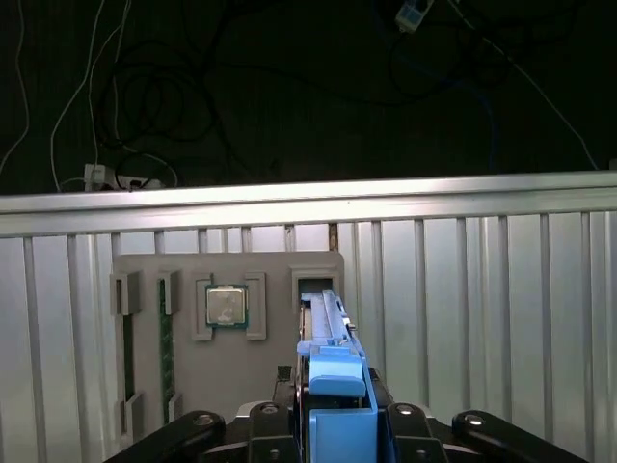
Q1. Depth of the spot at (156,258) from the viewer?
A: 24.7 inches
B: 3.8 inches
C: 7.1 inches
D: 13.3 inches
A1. D

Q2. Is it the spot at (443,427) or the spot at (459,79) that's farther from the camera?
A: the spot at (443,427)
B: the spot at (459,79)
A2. B

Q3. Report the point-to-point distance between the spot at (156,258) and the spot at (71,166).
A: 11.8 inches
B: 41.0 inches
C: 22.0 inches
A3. B

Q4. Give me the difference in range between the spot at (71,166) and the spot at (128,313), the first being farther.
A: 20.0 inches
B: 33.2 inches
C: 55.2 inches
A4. B

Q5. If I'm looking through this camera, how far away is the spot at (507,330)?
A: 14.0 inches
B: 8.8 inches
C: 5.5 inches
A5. A

